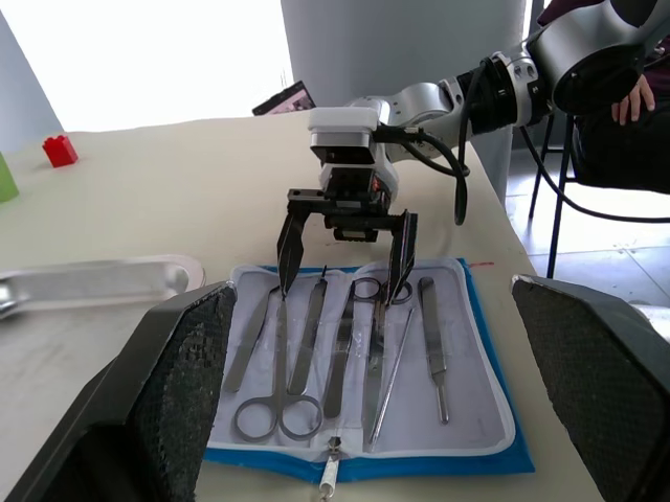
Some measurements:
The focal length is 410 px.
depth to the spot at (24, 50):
87.6 centimeters
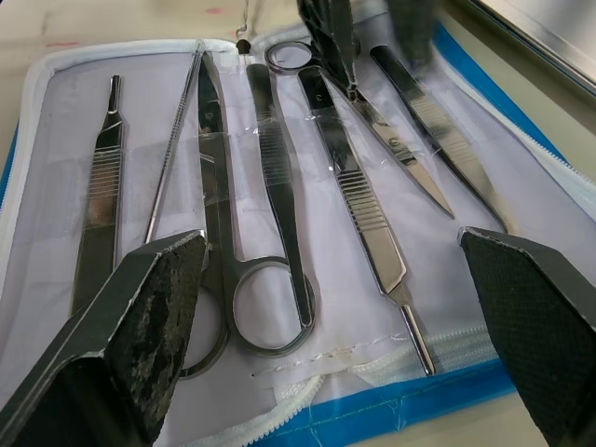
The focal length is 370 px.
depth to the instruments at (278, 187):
11.7 centimeters
